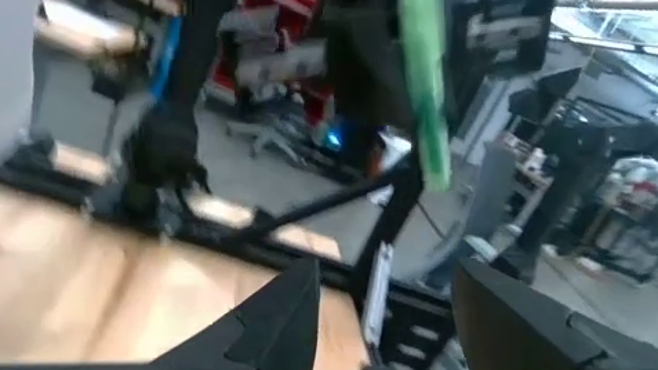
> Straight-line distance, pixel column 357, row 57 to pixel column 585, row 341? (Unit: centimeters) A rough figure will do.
The distance is about 18 centimeters.
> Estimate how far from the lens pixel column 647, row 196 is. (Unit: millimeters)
4896 millimeters, roughly.
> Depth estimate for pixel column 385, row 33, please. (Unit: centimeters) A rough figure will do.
22 centimeters from the camera.
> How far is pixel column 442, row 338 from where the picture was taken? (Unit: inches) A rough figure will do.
Roughly 31 inches from the viewpoint.
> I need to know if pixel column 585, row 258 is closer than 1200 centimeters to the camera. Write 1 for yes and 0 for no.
1
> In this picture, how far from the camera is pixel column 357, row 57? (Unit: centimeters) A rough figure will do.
About 22 centimeters.
